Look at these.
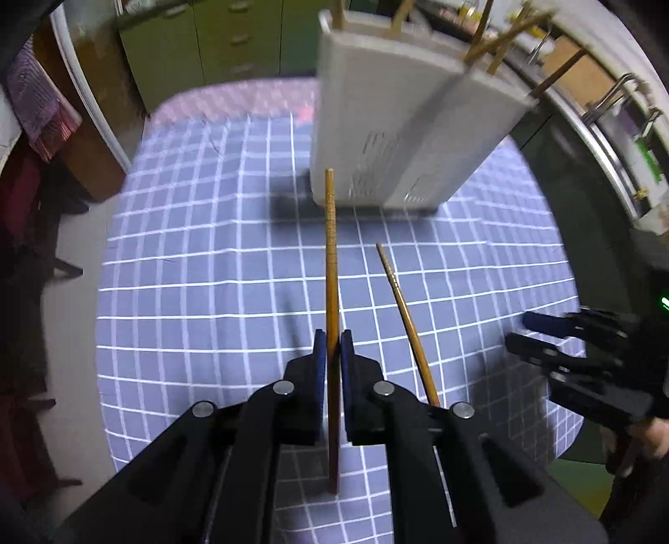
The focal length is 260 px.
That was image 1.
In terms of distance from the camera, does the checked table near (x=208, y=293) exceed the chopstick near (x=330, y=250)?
yes

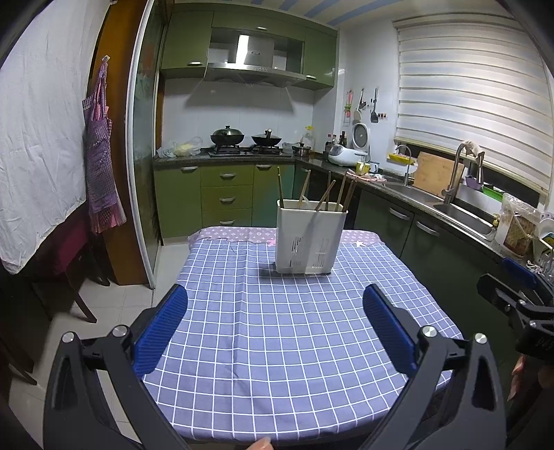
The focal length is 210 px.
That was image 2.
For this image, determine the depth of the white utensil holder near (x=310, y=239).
Relative to the camera, the white utensil holder near (x=310, y=239) sits at a depth of 0.446 m.

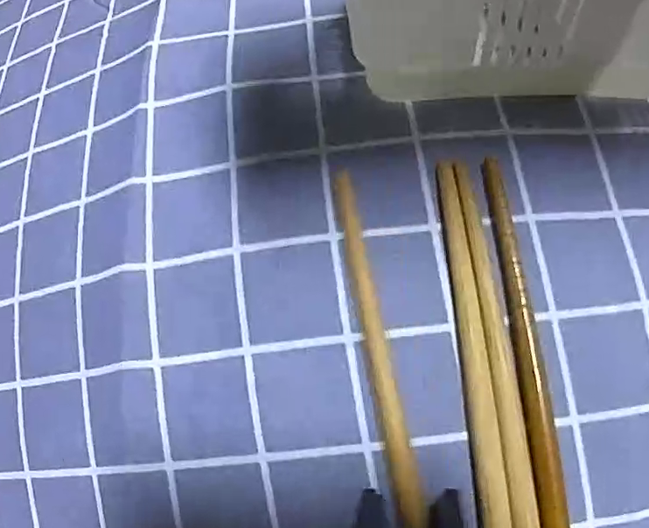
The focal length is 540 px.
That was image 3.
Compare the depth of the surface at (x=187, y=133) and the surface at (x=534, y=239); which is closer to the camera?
Between the surface at (x=534, y=239) and the surface at (x=187, y=133), the nearer to the camera turns out to be the surface at (x=534, y=239).

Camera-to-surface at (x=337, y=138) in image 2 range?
The surface at (x=337, y=138) in image 2 sits 2.047 m from the camera.

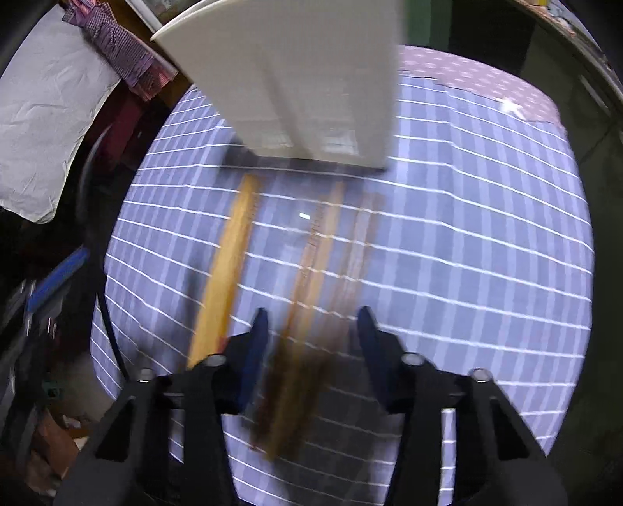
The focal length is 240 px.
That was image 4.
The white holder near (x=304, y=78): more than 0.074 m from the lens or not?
yes

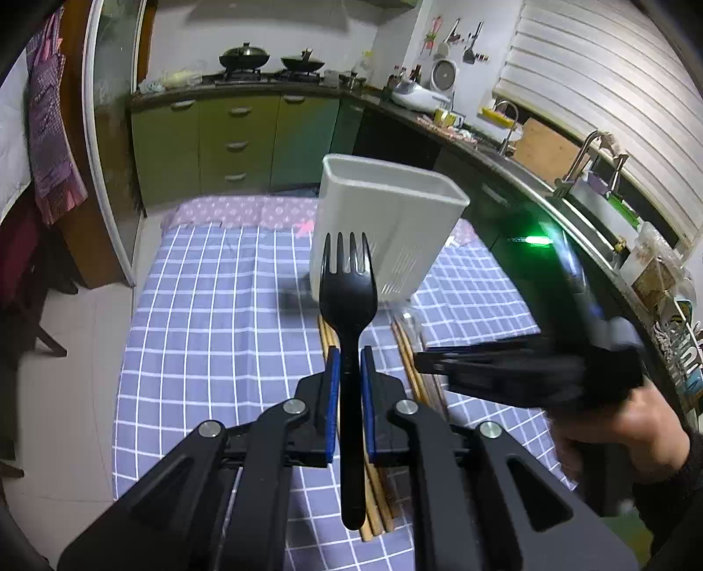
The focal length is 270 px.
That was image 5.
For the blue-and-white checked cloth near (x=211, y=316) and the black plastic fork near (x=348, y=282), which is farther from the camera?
As for the blue-and-white checked cloth near (x=211, y=316) and the black plastic fork near (x=348, y=282), the farther away is the blue-and-white checked cloth.

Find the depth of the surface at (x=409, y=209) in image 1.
As far as I can tell, the surface at (x=409, y=209) in image 1 is 0.247 m from the camera.

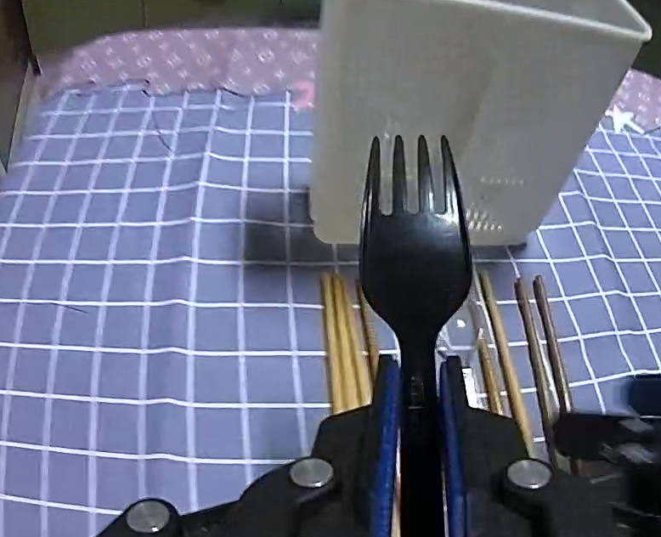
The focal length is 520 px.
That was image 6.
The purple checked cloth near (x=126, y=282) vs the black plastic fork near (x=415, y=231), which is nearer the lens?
From the camera's viewpoint, the closer of the purple checked cloth near (x=126, y=282) and the black plastic fork near (x=415, y=231) is the black plastic fork.

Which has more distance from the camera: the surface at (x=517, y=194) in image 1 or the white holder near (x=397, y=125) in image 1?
Measured from the camera, the farther of the white holder near (x=397, y=125) in image 1 and the surface at (x=517, y=194) in image 1 is the surface at (x=517, y=194) in image 1.

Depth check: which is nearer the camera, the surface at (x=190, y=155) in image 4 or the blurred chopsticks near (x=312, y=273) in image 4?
Comparing how far the surface at (x=190, y=155) in image 4 and the blurred chopsticks near (x=312, y=273) in image 4 are from the camera, the nearer is the blurred chopsticks near (x=312, y=273) in image 4.

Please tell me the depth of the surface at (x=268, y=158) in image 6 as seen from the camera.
Relative to the camera, the surface at (x=268, y=158) in image 6 sits at a depth of 0.339 m.

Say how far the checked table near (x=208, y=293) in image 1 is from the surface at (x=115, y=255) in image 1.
distance from the checked table near (x=208, y=293) in image 1 to the surface at (x=115, y=255) in image 1 is roughly 0.121 m

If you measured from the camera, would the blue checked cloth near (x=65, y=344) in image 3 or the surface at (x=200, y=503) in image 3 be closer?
The nearer to the camera, of the blue checked cloth near (x=65, y=344) in image 3 and the surface at (x=200, y=503) in image 3, is the surface at (x=200, y=503) in image 3.

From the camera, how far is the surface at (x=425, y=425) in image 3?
The camera is separated from the surface at (x=425, y=425) in image 3 by 0.125 m.

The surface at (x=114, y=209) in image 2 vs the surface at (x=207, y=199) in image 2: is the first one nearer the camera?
yes

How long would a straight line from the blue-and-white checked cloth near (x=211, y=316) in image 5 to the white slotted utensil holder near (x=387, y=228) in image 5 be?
The straight-line distance between the blue-and-white checked cloth near (x=211, y=316) in image 5 and the white slotted utensil holder near (x=387, y=228) in image 5 is 0.211 m.

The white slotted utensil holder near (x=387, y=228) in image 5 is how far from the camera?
The range from the camera to the white slotted utensil holder near (x=387, y=228) in image 5 is 0.251 m.

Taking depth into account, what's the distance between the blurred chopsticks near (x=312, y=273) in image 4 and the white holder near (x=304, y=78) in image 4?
The 3D distance between the blurred chopsticks near (x=312, y=273) in image 4 and the white holder near (x=304, y=78) in image 4 comes to 0.136 m.

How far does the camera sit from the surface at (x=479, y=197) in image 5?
The z-distance from the camera to the surface at (x=479, y=197) in image 5 is 0.863 m.

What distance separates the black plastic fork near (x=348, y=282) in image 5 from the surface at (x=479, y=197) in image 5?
As the crow flies, the black plastic fork near (x=348, y=282) in image 5 to the surface at (x=479, y=197) in image 5 is 0.935 m.

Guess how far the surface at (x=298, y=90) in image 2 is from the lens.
The depth of the surface at (x=298, y=90) in image 2 is 2.158 m.

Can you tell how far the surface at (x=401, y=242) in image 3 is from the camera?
The estimated depth of the surface at (x=401, y=242) in image 3 from the camera is 0.141 m.

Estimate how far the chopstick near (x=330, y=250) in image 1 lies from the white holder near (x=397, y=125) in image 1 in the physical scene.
A string stretched from the white holder near (x=397, y=125) in image 1 to the chopstick near (x=330, y=250) in image 1 would measure 0.094 m.

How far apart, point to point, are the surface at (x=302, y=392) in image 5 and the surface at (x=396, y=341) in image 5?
In the real scene, the surface at (x=302, y=392) in image 5 and the surface at (x=396, y=341) in image 5 are separated by 0.231 m, point to point.

